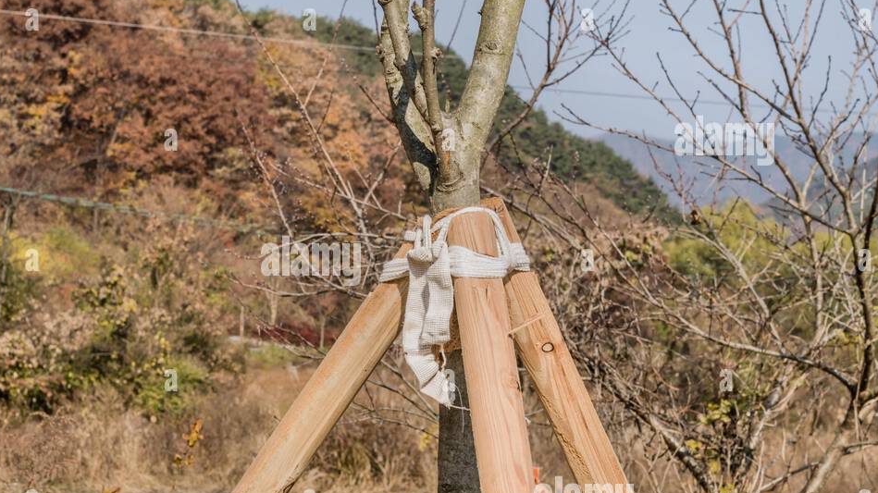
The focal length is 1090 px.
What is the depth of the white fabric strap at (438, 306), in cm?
206.2
